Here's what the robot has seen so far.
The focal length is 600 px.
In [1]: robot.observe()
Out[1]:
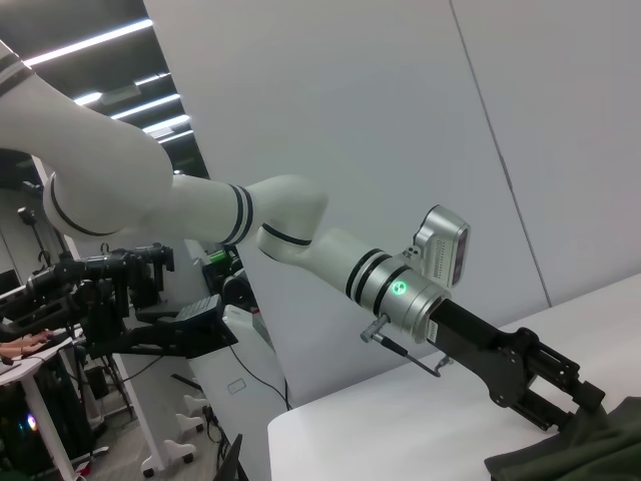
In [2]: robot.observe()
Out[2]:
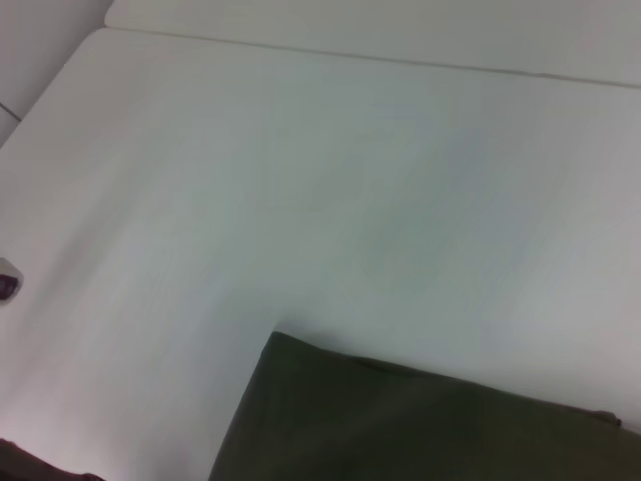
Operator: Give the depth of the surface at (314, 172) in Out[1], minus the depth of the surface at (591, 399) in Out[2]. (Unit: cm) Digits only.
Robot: 52.8
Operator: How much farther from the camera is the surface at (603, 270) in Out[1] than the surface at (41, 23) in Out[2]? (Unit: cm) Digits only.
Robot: 13.5
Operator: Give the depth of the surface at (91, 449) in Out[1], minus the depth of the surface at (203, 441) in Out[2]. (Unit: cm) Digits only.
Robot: 296.5
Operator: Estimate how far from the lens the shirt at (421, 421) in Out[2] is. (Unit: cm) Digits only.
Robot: 35.3
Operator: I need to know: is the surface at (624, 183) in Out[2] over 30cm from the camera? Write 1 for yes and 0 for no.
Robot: 1
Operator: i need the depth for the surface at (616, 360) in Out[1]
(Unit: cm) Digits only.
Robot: 62.0
